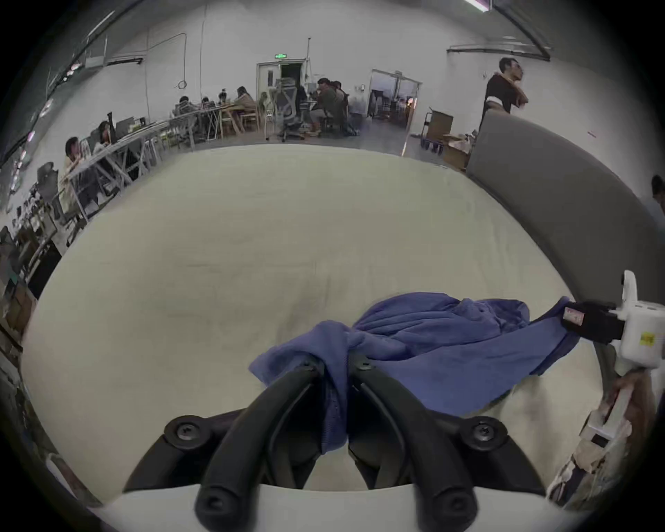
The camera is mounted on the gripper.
Measured from the camera, the spot at pixel <253, 372> is 206 mm away.
Measured from the camera, the spot at pixel <207, 347> is 222 mm away.
Measured from the camera, the spot at pixel <186, 139> is 2948 mm away.
Measured from the camera, the spot at pixel <405, 245> is 415 mm away.
